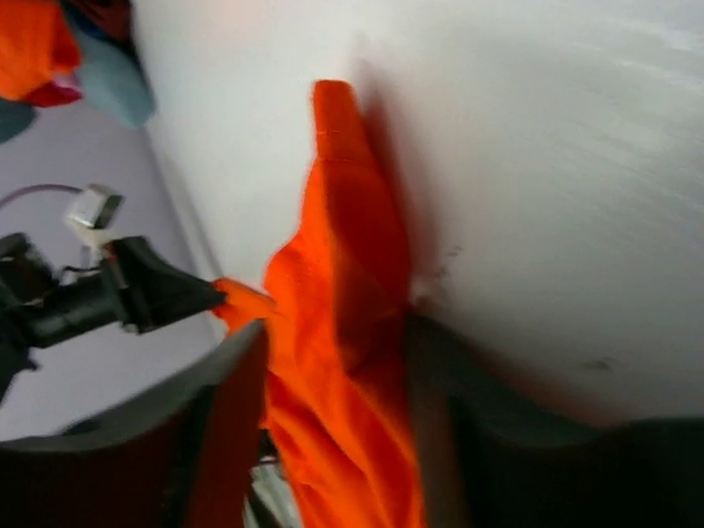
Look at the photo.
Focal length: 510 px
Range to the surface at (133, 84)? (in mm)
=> About 479 mm.
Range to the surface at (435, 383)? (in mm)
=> About 97 mm.
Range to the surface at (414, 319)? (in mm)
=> About 138 mm.
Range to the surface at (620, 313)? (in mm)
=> About 82 mm.
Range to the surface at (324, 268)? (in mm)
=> About 129 mm.
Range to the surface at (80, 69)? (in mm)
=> About 453 mm.
